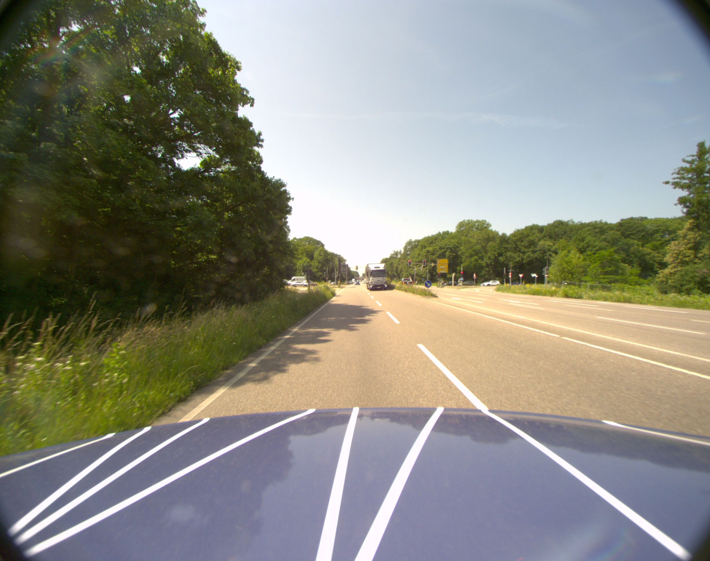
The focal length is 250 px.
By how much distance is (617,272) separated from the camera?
43739mm

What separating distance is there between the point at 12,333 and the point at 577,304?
28.2 metres

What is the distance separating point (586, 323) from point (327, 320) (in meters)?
9.78

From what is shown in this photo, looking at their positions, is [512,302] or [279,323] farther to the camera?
[512,302]

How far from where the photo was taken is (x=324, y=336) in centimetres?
748

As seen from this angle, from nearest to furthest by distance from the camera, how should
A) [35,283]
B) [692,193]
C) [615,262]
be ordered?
[35,283]
[692,193]
[615,262]

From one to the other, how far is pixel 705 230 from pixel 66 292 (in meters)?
66.1

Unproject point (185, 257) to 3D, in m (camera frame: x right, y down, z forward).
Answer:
(-9.50, -1.42, 13.83)

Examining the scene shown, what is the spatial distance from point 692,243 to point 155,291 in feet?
206

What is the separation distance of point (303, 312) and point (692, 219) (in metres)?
57.8

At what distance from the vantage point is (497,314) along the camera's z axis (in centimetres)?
1142

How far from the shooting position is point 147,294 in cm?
1143

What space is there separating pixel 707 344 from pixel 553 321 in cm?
359

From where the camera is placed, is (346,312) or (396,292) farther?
(396,292)

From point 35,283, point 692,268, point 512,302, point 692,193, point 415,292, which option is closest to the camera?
point 35,283

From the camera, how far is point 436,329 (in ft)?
26.9

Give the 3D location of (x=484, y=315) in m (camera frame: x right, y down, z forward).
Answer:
(5.55, 1.41, 10.82)

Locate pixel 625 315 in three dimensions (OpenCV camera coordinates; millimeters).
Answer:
(13301, 1567, 12335)

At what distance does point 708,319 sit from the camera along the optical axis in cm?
1125

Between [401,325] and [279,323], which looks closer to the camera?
[279,323]

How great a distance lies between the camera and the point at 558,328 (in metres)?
8.05

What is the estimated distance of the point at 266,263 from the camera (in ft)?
61.6

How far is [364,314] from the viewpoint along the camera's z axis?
12.2 m
